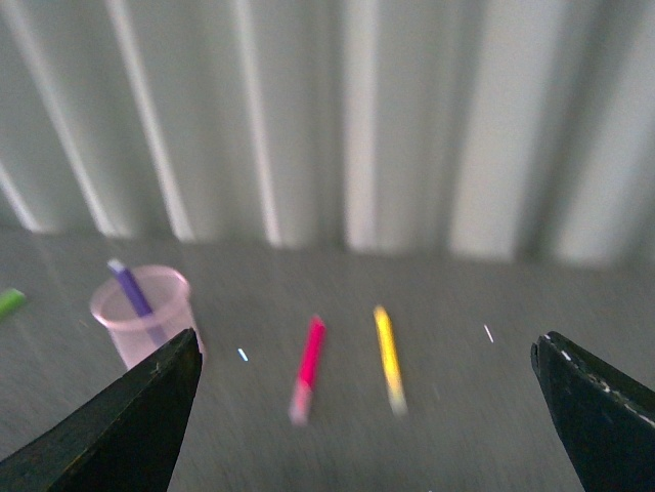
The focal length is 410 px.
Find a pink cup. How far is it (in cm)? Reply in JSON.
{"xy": [165, 287], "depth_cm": 43.5}
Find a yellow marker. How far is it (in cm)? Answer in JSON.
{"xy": [385, 333], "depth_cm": 47.4}
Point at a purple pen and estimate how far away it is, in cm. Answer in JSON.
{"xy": [121, 272], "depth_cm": 40.1}
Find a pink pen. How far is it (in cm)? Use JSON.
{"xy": [299, 410], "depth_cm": 40.1}
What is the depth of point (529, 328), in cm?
48.8
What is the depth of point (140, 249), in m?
0.67
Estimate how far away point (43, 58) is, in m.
0.55
